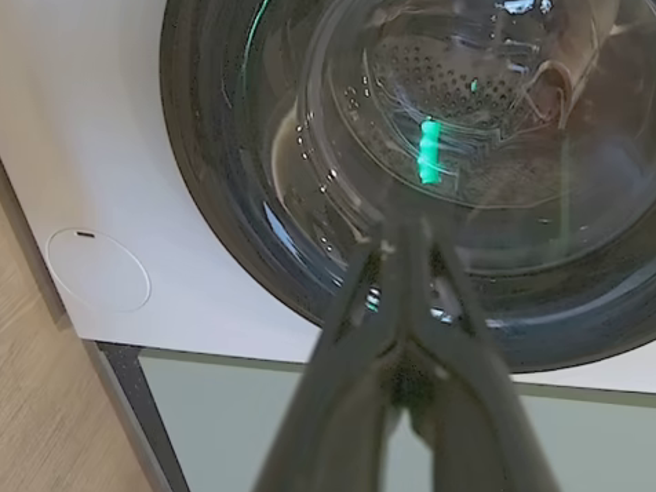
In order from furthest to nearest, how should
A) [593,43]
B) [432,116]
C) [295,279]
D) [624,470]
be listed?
[624,470]
[295,279]
[432,116]
[593,43]

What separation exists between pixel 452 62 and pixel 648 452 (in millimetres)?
509

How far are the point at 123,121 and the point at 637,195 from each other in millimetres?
434

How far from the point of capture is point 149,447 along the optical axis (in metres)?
1.065

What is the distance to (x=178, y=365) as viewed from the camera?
83.4cm

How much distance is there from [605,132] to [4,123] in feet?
1.717

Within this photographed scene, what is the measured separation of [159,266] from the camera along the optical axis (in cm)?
70.3

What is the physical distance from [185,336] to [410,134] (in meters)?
0.359

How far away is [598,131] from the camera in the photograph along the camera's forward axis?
0.504 m

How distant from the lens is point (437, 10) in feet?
1.566

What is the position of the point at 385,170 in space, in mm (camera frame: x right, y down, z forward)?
(49, -65, 577)

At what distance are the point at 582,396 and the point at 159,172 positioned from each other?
478 millimetres

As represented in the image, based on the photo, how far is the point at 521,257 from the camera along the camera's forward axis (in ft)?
1.909

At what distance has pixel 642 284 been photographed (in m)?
0.546

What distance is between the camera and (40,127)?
2.051 ft

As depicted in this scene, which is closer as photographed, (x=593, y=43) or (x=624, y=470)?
(x=593, y=43)

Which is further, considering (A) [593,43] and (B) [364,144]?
(B) [364,144]

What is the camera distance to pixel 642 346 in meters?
0.617

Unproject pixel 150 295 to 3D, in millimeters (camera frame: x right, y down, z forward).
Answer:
(-178, 48, 737)

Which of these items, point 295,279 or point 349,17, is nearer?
point 349,17

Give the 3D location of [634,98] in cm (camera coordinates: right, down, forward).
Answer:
(23.1, -10.9, 47.6)

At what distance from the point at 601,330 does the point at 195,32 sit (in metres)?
0.411

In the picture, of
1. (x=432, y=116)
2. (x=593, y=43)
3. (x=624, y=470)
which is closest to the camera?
(x=593, y=43)
